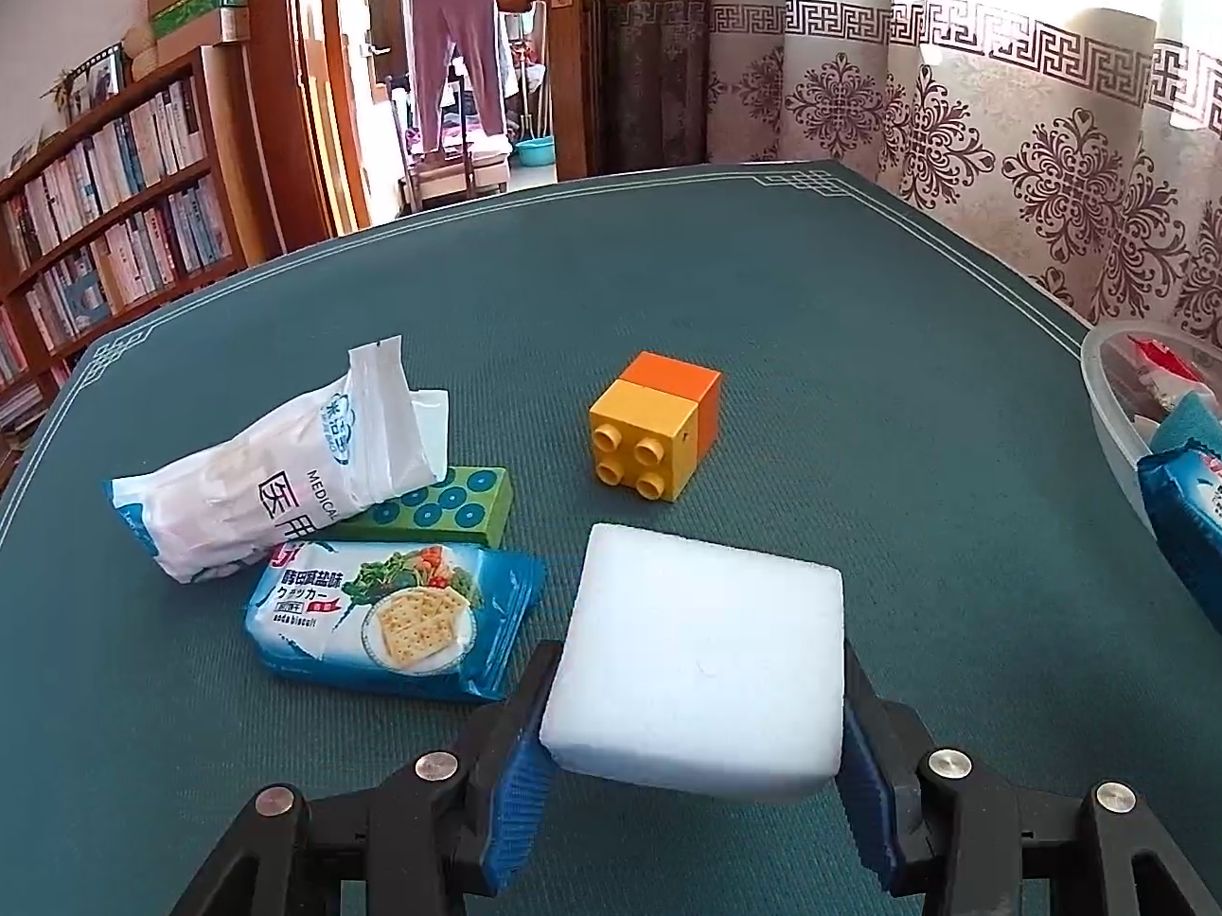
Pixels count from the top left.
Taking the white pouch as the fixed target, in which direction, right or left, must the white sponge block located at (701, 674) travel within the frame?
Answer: left
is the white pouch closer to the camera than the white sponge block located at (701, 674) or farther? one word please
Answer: farther
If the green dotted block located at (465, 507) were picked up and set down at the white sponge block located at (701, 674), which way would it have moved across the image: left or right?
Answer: right
